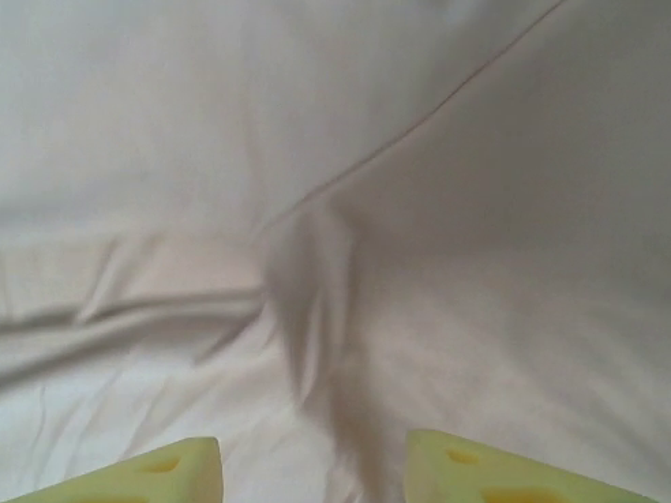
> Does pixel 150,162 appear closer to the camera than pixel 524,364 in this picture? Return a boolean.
false
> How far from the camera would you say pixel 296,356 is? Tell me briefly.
Estimated at 15.9 centimeters.
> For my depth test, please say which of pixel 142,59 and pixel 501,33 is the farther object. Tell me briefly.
Pixel 142,59 is further away.
